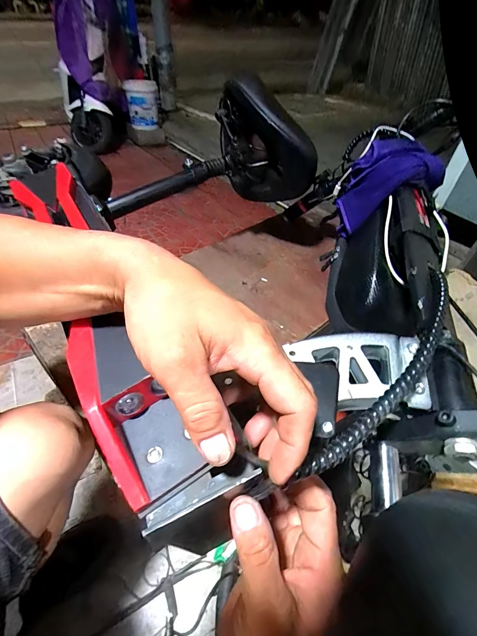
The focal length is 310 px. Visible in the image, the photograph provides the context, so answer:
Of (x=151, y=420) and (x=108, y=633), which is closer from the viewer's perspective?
(x=151, y=420)

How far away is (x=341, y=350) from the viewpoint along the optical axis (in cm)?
33.1

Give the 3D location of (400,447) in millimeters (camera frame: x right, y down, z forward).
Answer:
(162, 129, 314)

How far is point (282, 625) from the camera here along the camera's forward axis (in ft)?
0.601

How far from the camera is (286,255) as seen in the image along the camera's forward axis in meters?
0.759

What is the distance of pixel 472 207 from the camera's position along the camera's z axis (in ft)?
3.801

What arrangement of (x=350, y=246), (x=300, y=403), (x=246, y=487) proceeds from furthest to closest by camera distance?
(x=350, y=246), (x=246, y=487), (x=300, y=403)

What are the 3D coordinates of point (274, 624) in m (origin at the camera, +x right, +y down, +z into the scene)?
(0.021, 0.180, 0.183)

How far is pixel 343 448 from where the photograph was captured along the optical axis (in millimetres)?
229

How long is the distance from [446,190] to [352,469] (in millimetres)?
1230

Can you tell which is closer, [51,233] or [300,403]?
[300,403]

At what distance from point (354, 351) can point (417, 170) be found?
1.027 feet

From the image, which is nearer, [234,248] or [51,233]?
[51,233]

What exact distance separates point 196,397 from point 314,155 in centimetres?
58.1

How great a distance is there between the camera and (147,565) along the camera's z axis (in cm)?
61.2

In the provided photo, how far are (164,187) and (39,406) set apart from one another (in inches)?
16.98

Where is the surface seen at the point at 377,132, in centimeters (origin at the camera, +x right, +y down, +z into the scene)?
(25.9, -34.7, 58.7)

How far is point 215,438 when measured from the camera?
17.7 centimetres

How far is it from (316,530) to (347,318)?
28.2 cm

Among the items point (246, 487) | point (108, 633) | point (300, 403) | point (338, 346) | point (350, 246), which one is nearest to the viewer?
point (300, 403)

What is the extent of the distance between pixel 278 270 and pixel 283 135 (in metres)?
0.267

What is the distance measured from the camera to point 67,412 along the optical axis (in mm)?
367

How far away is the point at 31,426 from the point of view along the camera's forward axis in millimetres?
333
